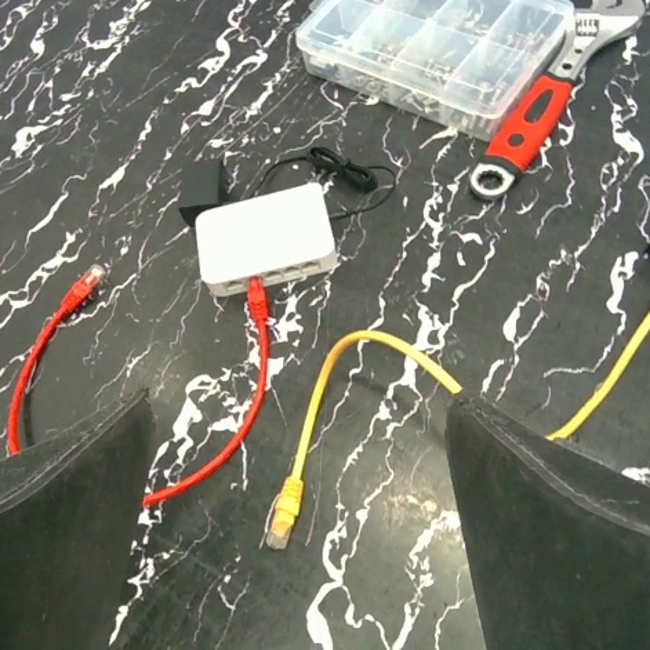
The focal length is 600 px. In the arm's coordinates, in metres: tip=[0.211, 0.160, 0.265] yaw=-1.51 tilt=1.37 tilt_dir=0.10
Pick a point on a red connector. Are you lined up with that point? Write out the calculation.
Red connector: pixel (83, 287)
Going straight down, the gripper lands at: (366, 545)
Gap right in the image: about -0.216 m
Gap up in the image: about 0.204 m
Image right, in the arm's axes = (cos(yaw), sin(yaw)) = (cos(-1.51), sin(-1.51)) = (0.061, -0.998)
Image up, in the arm's axes = (-sin(yaw), cos(yaw)) = (0.998, 0.061)
Move = gap right * image right + gap up * image up = -0.216 * (0.061, -0.998) + 0.204 * (0.998, 0.061) = (0.190, 0.228) m
Goal = tip + move = (0.211, 0.160) + (0.190, 0.228) = (0.401, 0.388) m
Length of the move = sqrt(0.190^2 + 0.228^2) = 0.297 m
Lined up (within 0.02 m)? 0.297 >= 0.02, so no
